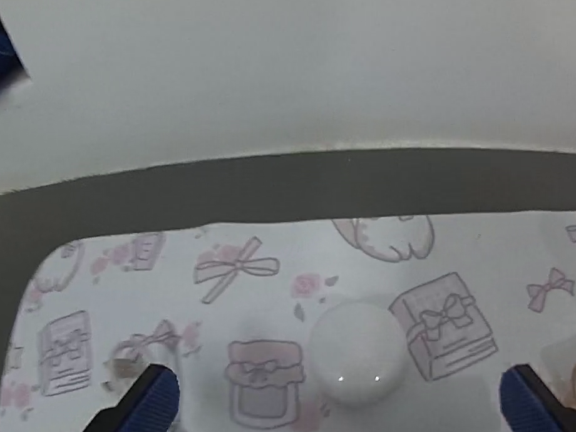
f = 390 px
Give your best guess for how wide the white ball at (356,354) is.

~3.9 centimeters

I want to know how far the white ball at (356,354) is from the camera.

~14.7 centimeters

